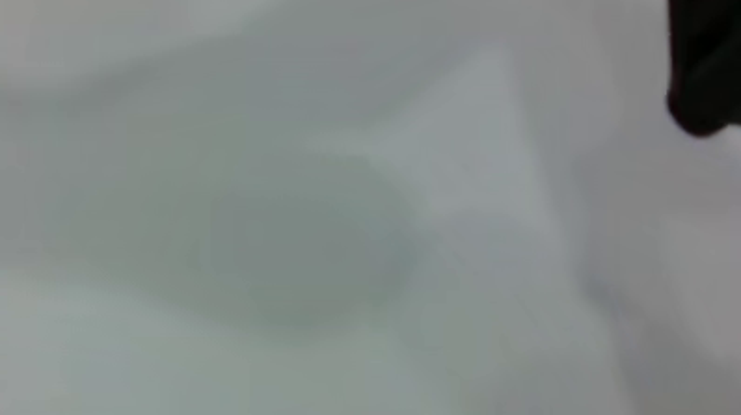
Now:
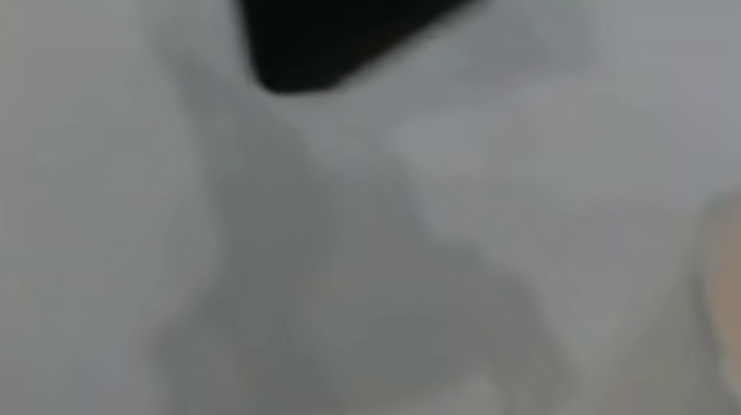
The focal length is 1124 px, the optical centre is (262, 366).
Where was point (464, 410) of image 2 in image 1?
out of view
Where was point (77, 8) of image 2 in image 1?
[534, 252]
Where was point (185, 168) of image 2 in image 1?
[631, 390]
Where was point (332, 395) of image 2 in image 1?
out of view
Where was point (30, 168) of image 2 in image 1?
[500, 388]
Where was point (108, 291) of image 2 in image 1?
out of view
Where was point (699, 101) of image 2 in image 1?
out of view
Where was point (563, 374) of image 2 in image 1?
out of view
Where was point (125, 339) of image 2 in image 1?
out of view
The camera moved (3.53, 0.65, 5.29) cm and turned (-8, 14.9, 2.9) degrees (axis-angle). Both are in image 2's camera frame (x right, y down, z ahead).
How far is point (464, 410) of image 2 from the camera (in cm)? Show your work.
In image 1: out of view, so can't triangulate
Depth: about 25.5 cm
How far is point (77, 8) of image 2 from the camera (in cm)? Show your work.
In image 1: (534, 252)
Lens distortion: small
With the camera's turn undone = (534, 252) rotated by (8, -14.9, -2.9) degrees = (229, 88)
Shift in x = 229 - 77 = 152 px
Pixels from centre = 229 - 262 = -33 px
Depth = (focal length * move right - pixels from centre * move ahead) / shift = (1124 * 3.53 - (-33) * 5.29) / 152 = (3967.72 - (-174.57)) / 152 = 4142.29 / 152 = 27.3 cm
